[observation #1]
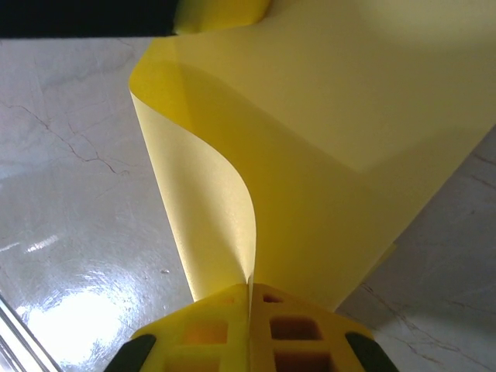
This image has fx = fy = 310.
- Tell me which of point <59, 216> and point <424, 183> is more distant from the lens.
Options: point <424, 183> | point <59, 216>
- point <59, 216>
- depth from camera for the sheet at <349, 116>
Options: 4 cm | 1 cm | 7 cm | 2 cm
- 7 cm
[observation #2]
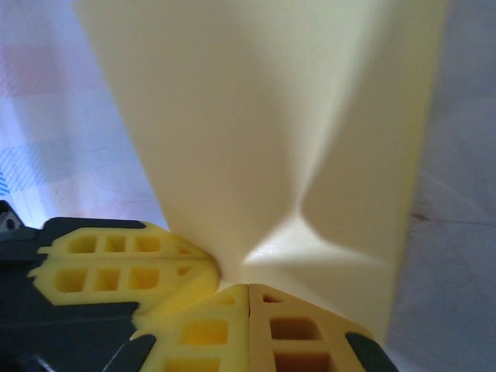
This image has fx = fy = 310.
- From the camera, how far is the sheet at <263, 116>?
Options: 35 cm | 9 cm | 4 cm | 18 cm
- 9 cm
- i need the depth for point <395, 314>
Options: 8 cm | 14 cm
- 8 cm
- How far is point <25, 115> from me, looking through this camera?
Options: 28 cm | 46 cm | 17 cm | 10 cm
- 28 cm
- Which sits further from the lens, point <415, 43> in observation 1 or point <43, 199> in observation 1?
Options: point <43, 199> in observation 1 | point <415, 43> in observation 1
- point <43, 199> in observation 1
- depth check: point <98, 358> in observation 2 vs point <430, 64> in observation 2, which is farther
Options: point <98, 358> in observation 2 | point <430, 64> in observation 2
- point <98, 358> in observation 2
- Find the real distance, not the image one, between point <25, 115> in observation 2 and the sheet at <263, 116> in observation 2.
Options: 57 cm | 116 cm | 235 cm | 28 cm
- 28 cm
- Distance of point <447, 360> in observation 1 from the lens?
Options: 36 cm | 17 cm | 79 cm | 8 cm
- 8 cm
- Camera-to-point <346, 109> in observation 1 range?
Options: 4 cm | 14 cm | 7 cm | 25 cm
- 7 cm
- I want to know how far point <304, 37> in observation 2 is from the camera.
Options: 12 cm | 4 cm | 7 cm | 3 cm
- 7 cm
